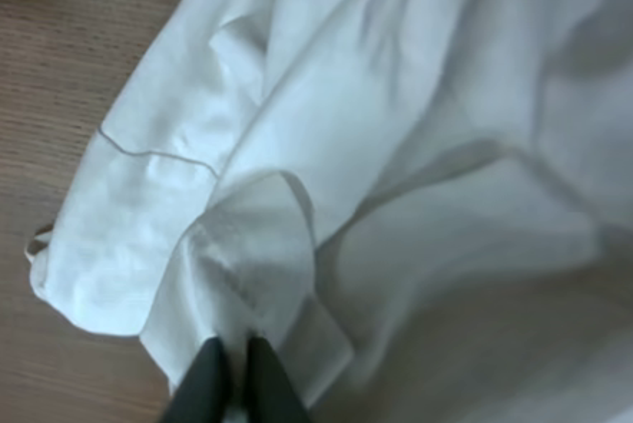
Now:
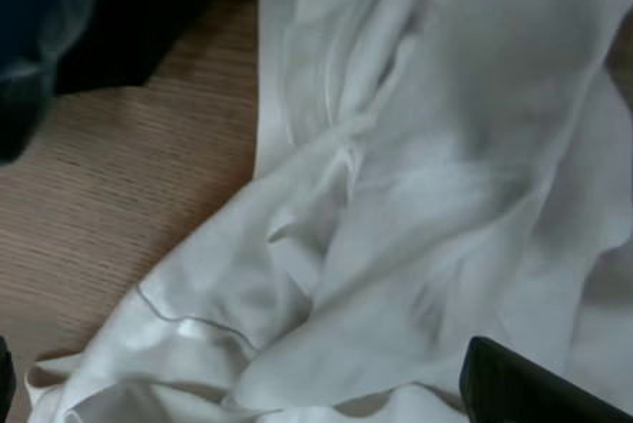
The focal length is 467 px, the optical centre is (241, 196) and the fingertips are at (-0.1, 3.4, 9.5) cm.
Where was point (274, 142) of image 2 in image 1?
out of view
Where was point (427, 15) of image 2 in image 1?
out of view
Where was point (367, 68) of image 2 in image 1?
out of view
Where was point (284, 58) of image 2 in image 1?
out of view
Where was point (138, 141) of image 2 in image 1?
out of view
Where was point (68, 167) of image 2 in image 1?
[19, 23]
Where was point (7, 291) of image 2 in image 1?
out of view
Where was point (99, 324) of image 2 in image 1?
[73, 175]
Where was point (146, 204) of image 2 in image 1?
[104, 52]
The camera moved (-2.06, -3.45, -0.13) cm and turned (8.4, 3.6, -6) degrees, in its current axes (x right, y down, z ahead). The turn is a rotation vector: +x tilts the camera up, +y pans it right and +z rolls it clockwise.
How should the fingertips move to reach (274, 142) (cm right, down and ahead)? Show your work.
Same point in image 1: out of view, so can't triangulate
Depth ~ 14.9 cm
Right of the camera = (x - centre x) * depth / focal length = (274 - 241) * 14.9 / 467 = 1.1 cm
Down from the camera = (y - centre y) * depth / focal length = (142 - 196) * 14.9 / 467 = -1.7 cm
Offset = (right, down, depth) - fingertips = (1.1, -1.7, 14.9) - (-0.1, 3.4, 9.5) = (1.2, -5.1, 5.4) cm
Is that point where the fingertips would close? no
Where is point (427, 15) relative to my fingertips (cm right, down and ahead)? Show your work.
Same point in image 1: out of view, so can't triangulate
Depth ~ 12.9 cm
Right of the camera = (x - centre x) * depth / focal length = (427 - 241) * 12.9 / 467 = 5.1 cm
Down from the camera = (y - centre y) * depth / focal length = (15 - 196) * 12.9 / 467 = -5.0 cm
Offset = (right, down, depth) - fingertips = (5.1, -5.0, 12.9) - (-0.1, 3.4, 9.5) = (5.2, -8.4, 3.4) cm
Is that point where the fingertips would close? no
